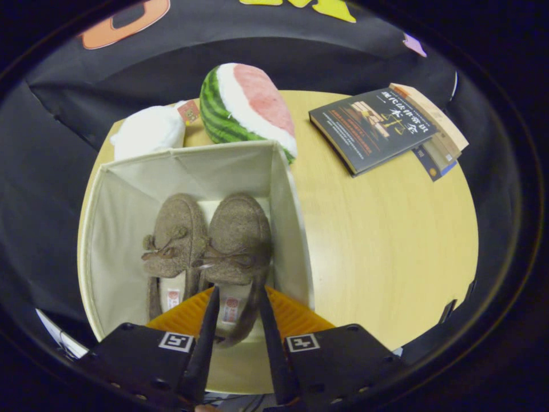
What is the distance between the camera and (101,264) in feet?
0.407

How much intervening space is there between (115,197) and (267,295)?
215mm

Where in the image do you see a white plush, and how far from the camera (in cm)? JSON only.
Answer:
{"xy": [148, 133], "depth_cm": 23.5}

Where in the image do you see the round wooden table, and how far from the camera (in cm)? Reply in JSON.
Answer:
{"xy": [391, 240], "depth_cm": 28.4}

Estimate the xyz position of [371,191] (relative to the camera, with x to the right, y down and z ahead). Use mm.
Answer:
(189, -32, 321)

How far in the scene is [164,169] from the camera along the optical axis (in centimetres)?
17.1

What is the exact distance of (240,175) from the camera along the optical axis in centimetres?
20.3

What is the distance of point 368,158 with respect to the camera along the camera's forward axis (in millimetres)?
290

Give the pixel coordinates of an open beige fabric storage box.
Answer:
(289,229)

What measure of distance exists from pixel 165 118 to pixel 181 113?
39mm

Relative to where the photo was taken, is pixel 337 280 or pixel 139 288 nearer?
pixel 139 288

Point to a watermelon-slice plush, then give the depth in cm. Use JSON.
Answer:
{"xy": [248, 105], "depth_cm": 21.6}

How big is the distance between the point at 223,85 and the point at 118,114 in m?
0.517

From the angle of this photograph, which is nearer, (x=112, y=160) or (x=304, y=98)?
(x=112, y=160)

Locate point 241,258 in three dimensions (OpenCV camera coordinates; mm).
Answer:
(-35, 66, 191)

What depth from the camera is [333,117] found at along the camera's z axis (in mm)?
320

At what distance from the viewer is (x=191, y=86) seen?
1.313 ft

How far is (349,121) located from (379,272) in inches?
12.72

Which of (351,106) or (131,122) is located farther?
(351,106)

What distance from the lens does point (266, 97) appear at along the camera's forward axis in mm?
237

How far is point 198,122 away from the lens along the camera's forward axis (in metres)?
0.367
